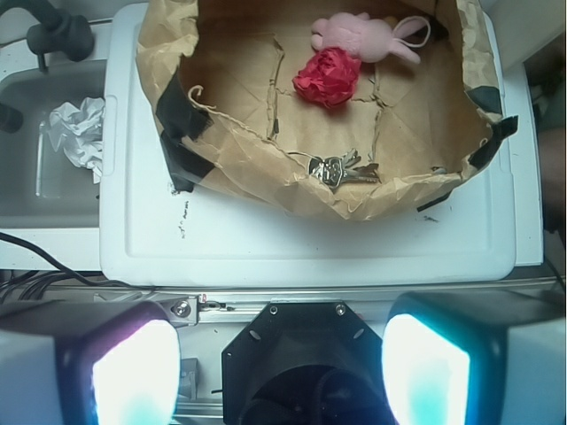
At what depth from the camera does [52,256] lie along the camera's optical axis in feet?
0.984

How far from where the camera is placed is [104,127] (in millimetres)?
286

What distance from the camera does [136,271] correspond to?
27.7 centimetres

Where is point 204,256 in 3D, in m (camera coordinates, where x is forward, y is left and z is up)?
(0.277, 0.062, -0.037)

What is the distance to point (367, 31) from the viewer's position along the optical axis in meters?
0.251

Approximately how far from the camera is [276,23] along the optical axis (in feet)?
0.936

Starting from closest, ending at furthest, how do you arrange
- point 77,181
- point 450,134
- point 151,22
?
point 151,22 → point 450,134 → point 77,181

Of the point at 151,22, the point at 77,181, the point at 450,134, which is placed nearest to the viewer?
the point at 151,22

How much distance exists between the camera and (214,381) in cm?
27.0

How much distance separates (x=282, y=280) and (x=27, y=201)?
1.022 ft

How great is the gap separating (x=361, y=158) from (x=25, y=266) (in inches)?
14.67

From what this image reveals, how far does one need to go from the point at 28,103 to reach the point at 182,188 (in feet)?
0.813

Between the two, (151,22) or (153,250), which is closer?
(151,22)

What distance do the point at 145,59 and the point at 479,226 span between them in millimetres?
321

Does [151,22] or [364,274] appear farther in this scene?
[364,274]

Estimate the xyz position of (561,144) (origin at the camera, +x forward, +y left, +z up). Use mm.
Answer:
(269, -303, 75)

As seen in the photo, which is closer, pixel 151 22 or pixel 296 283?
pixel 151 22

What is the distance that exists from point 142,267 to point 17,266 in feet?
0.517

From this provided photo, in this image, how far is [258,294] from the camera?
0.275 m

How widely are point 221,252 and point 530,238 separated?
31.1cm

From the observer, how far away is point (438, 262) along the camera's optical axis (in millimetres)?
273

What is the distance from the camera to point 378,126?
0.282m

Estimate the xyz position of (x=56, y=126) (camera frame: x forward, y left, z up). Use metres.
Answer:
(0.315, 0.242, 0.103)
